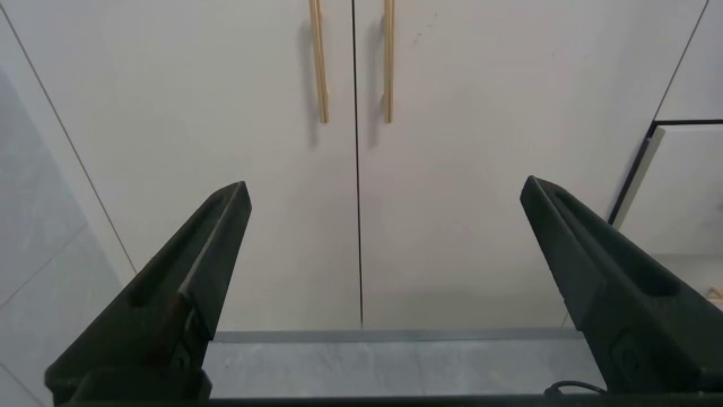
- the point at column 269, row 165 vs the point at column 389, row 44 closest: The point at column 389, row 44
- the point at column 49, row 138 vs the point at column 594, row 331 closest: The point at column 594, row 331
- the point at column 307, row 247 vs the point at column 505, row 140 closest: The point at column 505, row 140
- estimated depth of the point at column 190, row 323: 3 inches
